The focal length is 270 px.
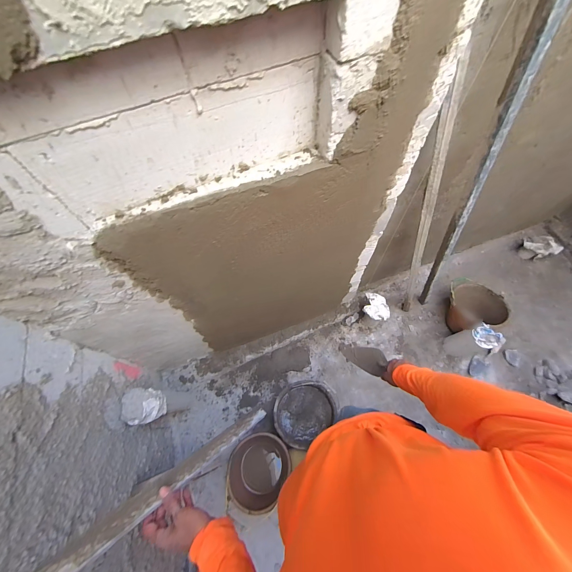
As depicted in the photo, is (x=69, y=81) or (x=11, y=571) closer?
(x=69, y=81)

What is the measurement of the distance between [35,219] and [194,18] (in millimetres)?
447

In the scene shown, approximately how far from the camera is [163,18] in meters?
0.327

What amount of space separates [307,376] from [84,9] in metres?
1.439

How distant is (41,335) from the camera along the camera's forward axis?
716 mm

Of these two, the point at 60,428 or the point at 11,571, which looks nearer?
the point at 11,571

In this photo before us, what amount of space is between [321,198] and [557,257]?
6.462 ft

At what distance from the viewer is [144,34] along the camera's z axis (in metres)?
0.333

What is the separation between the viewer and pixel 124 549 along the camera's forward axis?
0.752 metres

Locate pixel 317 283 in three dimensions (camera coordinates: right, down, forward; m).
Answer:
(0.145, -0.012, 1.239)

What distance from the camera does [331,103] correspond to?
50.2cm

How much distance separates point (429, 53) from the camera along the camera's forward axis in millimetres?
473

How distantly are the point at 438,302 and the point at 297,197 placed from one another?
129.3 cm

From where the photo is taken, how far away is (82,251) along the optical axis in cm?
57.8

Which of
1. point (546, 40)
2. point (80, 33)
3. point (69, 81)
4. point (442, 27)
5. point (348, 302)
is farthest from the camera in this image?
point (348, 302)

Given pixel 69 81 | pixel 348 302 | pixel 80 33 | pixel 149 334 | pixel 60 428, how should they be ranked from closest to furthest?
1. pixel 80 33
2. pixel 69 81
3. pixel 60 428
4. pixel 149 334
5. pixel 348 302

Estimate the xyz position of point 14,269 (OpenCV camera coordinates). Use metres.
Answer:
(-0.569, -0.035, 0.557)

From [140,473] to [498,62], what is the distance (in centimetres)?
161.6

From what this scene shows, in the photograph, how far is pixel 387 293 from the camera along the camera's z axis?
5.419 feet

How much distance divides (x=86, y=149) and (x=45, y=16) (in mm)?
179

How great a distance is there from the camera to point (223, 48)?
1.348ft

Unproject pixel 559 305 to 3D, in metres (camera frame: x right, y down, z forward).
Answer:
(1.563, 0.110, 1.518)
